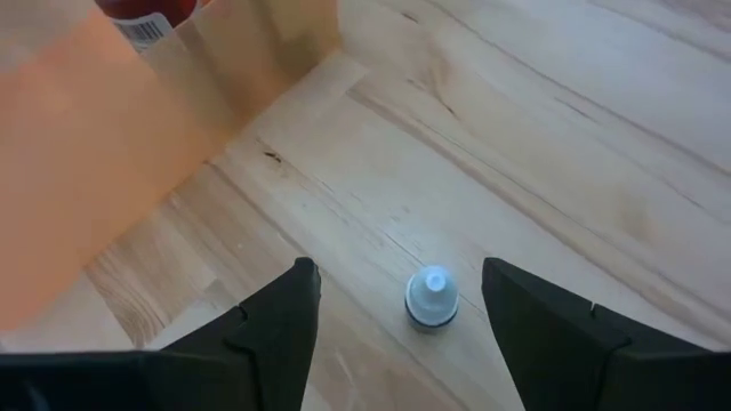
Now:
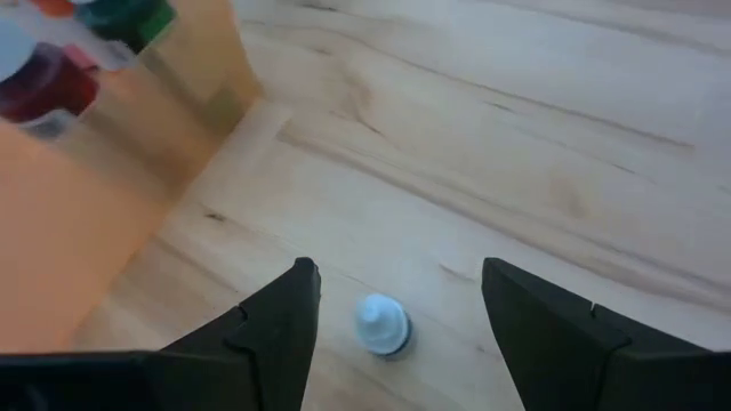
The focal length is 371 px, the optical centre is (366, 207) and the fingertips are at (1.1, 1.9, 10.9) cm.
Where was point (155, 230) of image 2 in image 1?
[213, 156]
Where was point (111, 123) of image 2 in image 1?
[200, 42]
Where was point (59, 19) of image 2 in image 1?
out of view
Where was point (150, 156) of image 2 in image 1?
[225, 83]
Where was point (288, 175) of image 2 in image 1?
[353, 133]
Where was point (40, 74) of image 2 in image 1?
out of view
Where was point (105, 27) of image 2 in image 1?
out of view
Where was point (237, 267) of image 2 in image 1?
[287, 210]
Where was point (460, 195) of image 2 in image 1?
[522, 192]
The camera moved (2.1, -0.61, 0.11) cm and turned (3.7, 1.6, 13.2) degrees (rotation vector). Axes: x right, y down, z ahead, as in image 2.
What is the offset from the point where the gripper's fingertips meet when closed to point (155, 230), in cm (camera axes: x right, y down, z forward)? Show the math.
Same point in image 1: (213, 156)
Lens distortion: small
With the camera's turn undone = (213, 156) rotated by (-3.7, -1.6, -13.2) degrees = (196, 217)
Shift in x = 196 - 155 = 41 px
Pixels from centre = 196 - 366 = -170 px
Depth = (focal length * move right - pixels from centre * move ahead) / shift = (371 * 2.1 - (-170) * 0.11) / 41 = (779.1 - (-18.7)) / 41 = 797.8 / 41 = 19.5 cm
Right of the camera = (x - centre x) * depth / focal length = (155 - 366) * 19.5 / 371 = -11.1 cm
Down from the camera = (y - centre y) * depth / focal length = (230 - 207) * 19.5 / 371 = 1.2 cm
Offset = (right, down, depth) - fingertips = (-11.1, 1.2, 19.5) - (1.1, 1.9, 10.9) = (-12.2, -0.7, 8.6) cm
Would the fingertips close on that exact spot? no
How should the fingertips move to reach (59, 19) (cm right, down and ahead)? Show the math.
Same point in image 1: out of view, so can't triangulate
Estimated depth: about 19.0 cm
Right of the camera: about -15.9 cm
Down from the camera: about -9.7 cm
Offset = (right, down, depth) - fingertips = (-15.9, -9.7, 19.0) - (1.1, 1.9, 10.9) = (-17.0, -11.6, 8.1) cm
Would the fingertips close on that exact spot? no
